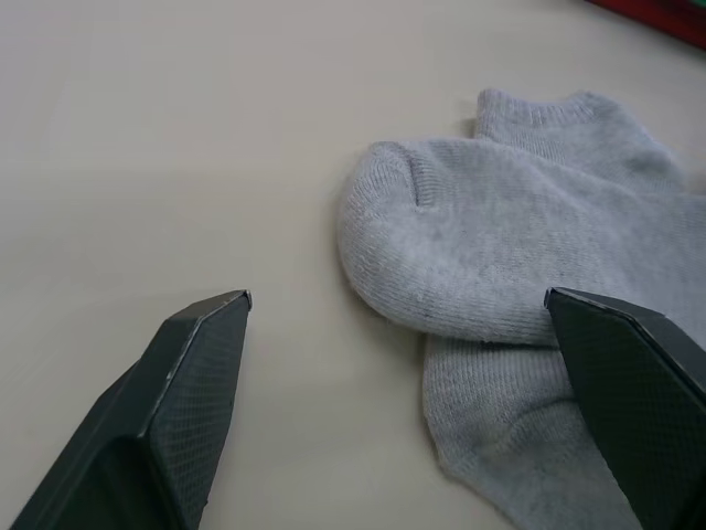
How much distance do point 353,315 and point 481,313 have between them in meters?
0.034

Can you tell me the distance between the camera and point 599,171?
150mm

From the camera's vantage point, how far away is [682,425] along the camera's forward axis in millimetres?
61

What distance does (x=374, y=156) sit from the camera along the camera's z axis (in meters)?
0.119

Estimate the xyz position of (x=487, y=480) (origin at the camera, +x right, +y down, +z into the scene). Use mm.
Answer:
(28, 46, 92)

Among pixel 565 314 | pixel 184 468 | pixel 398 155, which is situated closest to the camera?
pixel 184 468

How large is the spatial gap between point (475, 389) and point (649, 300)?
0.068 meters

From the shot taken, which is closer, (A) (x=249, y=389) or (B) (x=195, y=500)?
(B) (x=195, y=500)

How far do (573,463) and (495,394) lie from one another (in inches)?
0.85

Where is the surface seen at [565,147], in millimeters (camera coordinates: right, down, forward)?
(75, -41, 153)

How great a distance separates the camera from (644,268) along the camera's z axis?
0.128 metres

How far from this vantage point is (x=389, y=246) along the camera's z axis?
10.1 centimetres

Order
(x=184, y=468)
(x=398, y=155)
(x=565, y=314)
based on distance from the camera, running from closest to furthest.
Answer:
(x=184, y=468), (x=565, y=314), (x=398, y=155)

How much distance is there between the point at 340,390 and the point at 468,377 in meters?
0.030

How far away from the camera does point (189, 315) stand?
0.256ft

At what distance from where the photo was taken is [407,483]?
0.319 feet

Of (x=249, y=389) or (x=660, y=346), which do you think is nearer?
(x=660, y=346)

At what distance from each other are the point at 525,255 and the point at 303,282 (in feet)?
0.192

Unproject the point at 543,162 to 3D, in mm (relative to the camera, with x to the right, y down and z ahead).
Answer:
(60, -32, 136)

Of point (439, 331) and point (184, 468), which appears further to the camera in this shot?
point (439, 331)

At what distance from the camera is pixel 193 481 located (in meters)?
0.066

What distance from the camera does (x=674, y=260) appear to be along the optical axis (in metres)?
0.133

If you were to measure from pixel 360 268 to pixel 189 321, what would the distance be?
4.3 cm
